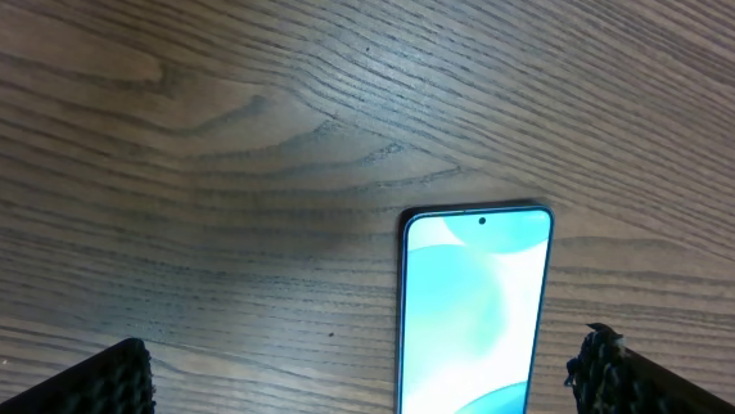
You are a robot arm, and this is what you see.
Checking: how far is the point at (476,9) from my camera right now? No need to be exact. -> 7 inches
Give me the depth of the point at (30,221). No need to be exact. -> 6 inches
In this picture, how far from the camera is the point at (555,99)? No need to be exact. -> 8 inches
How far from the camera would you say the point at (48,77) is? No need to be exact. -> 6 inches
the point at (667,233) further from lens than the point at (324,25)
Write 1 for yes and 0 for no. -> 1
